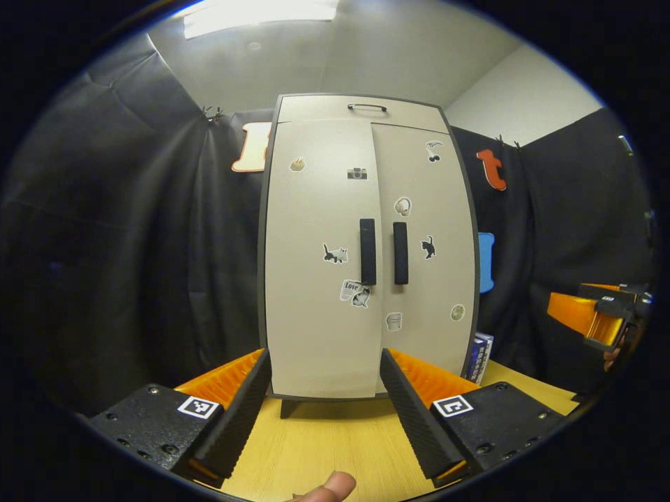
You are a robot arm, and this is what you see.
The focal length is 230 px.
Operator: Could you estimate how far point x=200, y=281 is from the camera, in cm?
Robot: About 76.5 cm
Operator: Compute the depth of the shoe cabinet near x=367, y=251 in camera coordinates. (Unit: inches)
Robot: About 17.3 in
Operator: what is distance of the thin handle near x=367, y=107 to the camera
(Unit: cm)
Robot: About 54.7 cm
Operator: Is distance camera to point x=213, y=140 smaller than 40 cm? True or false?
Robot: False
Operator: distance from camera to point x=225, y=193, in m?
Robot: About 0.866 m
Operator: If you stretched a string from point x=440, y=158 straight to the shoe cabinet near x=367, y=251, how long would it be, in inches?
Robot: About 15.1 in
